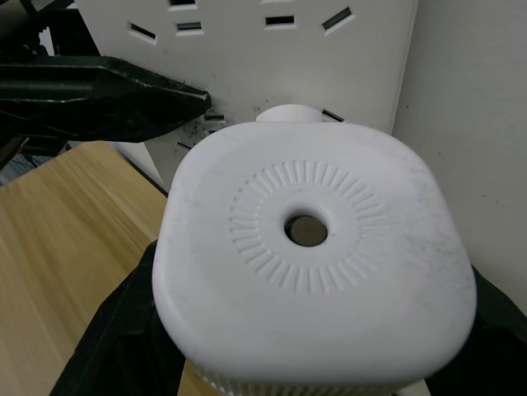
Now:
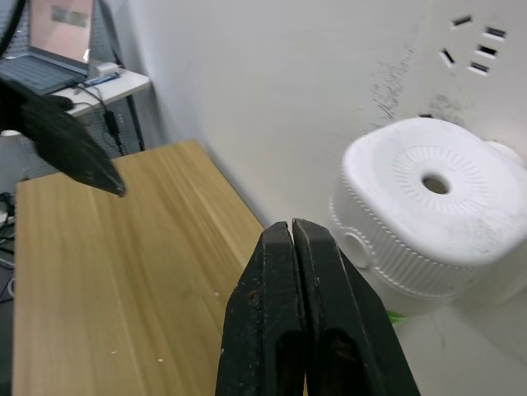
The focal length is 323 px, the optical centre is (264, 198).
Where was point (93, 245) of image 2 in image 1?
[5, 278]
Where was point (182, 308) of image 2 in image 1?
hidden
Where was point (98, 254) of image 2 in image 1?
[12, 286]
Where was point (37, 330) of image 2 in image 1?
out of view
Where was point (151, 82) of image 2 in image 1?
hidden
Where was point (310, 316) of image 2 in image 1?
on the gripper
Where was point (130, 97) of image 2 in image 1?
hidden
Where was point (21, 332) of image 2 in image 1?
out of view
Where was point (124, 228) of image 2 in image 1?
[37, 251]
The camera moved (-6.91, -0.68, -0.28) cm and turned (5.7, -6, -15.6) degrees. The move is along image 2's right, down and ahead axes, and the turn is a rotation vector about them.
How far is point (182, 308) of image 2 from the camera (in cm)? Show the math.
Same point in image 1: hidden, so can't triangulate
Estimated depth ≈ 33.6 cm
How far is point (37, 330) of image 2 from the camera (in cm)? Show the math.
Same point in image 1: out of view, so can't triangulate
Estimated depth ≈ 31.2 cm
